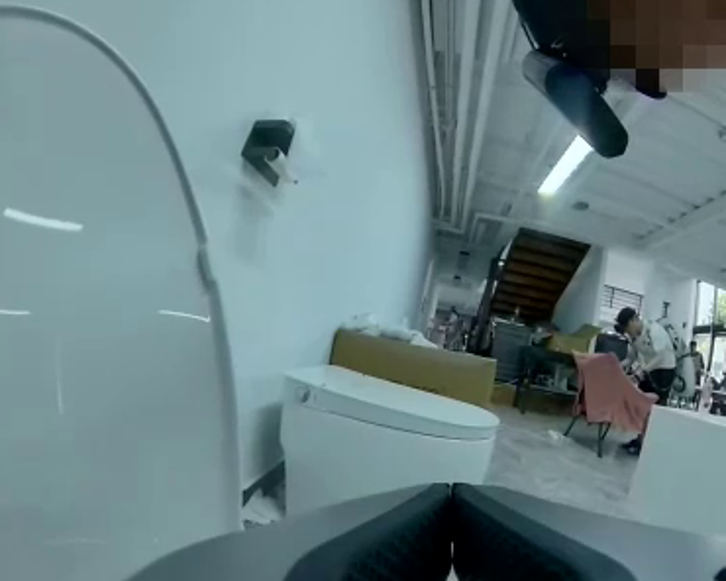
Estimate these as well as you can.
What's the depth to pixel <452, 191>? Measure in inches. Somewhere near 145.7in.
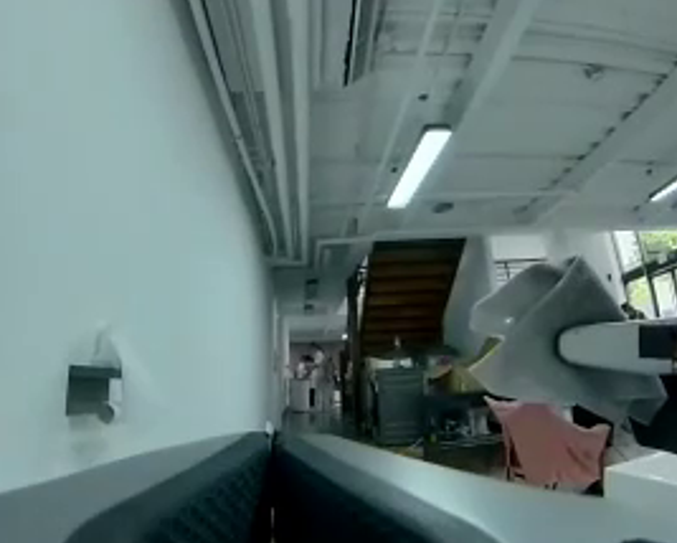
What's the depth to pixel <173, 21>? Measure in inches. Somewhere near 50.2in.
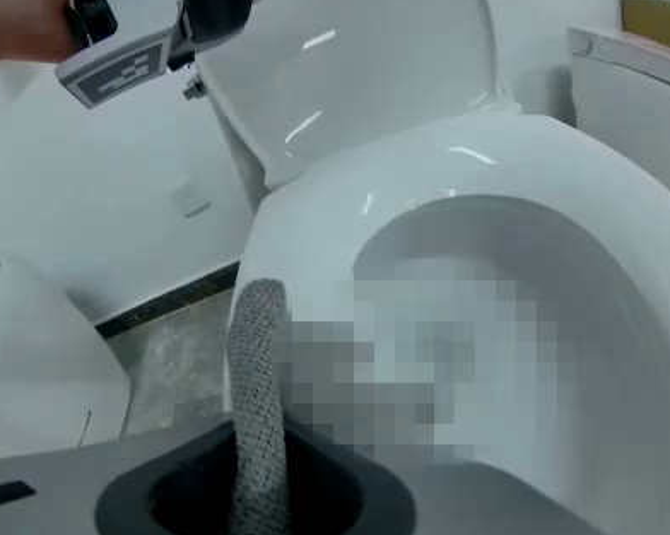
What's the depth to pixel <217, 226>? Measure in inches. Somewhere near 28.7in.
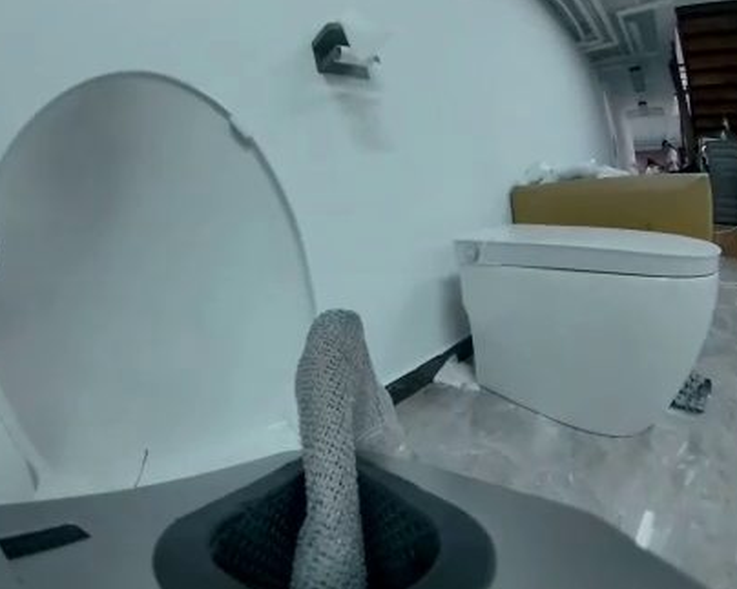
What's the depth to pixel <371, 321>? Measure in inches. Somewhere near 32.0in.
